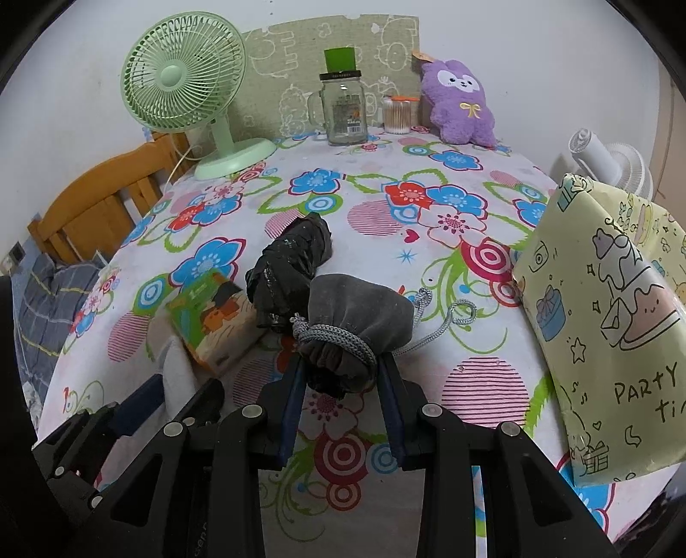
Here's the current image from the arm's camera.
Depth to the surface at <295, 466>, please. Give it in cm. Digits only.

11.6

Give me the depth of the plain grey pouch @ <356, 313>. Give it in cm. Digits only.

11.8

distance from camera to the fuzzy purple plush @ <459, 103>, in cm? Digits only.

35.8

which one is more distant the surface at <500, 369> or the table cloth @ <429, 266>

table cloth @ <429, 266>

closer one? the surface at <520, 337> / the surface at <179, 228>

surface at <520, 337>

